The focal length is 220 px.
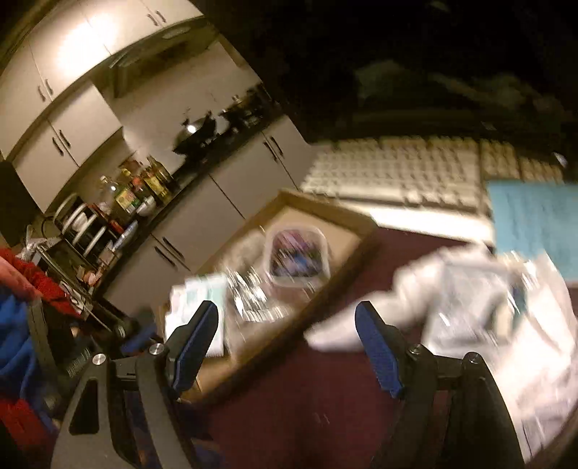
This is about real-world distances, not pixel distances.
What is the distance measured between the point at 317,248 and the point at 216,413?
0.23 meters

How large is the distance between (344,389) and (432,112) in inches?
13.82

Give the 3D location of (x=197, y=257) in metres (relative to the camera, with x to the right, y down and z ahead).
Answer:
(-0.411, 0.064, 0.970)

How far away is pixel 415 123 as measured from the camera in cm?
24.9

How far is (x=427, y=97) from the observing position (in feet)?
0.68

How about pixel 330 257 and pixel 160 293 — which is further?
pixel 160 293

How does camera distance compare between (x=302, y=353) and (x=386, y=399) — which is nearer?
(x=386, y=399)

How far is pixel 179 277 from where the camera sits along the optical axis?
93.5 cm

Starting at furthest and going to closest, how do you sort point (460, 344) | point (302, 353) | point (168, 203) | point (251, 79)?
point (251, 79) → point (168, 203) → point (302, 353) → point (460, 344)

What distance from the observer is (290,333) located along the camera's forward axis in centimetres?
21.4

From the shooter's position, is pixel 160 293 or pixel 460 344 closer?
pixel 460 344

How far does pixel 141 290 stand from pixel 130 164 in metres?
0.76

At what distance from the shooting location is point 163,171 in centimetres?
104.5

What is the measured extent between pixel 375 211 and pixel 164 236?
87.3 cm

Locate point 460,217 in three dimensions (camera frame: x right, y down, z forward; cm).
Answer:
(19.7, -2.9, 19.5)

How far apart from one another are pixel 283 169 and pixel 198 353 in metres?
1.16

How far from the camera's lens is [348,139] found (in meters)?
0.35

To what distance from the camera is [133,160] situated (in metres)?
1.06

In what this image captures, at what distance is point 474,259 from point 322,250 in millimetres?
159

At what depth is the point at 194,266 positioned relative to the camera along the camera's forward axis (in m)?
0.97

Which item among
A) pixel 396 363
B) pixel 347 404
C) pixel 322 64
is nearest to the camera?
pixel 396 363

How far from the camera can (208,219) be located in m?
0.97

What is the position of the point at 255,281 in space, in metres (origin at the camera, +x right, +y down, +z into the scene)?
(-0.036, 0.044, 0.253)
